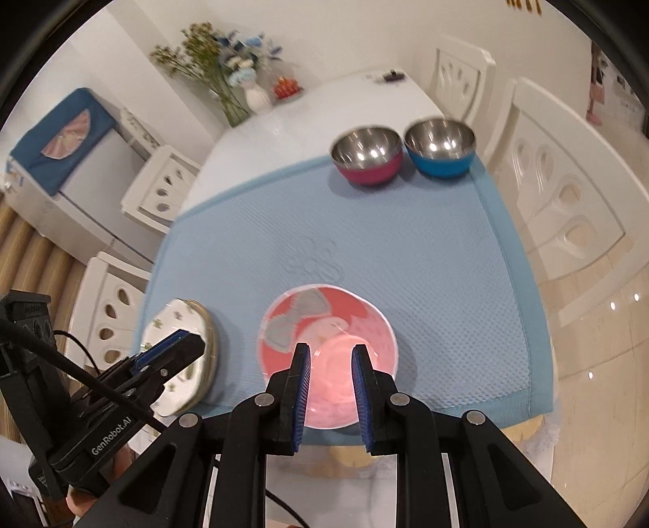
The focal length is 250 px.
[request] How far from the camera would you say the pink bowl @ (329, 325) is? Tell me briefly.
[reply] The pink bowl @ (329, 325) sits 27.9 centimeters from the camera.
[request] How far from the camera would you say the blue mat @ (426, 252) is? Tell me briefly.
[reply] The blue mat @ (426, 252) sits 29.9 centimeters from the camera.
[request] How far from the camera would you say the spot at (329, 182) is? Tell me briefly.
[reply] The spot at (329, 182) sits 41.8 centimeters from the camera.
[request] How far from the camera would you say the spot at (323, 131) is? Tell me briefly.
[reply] The spot at (323, 131) sits 53.5 centimeters from the camera.
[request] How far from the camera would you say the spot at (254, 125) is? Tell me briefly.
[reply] The spot at (254, 125) sits 74.0 centimeters from the camera.
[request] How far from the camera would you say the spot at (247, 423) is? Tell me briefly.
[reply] The spot at (247, 423) sits 6.4 centimeters from the camera.
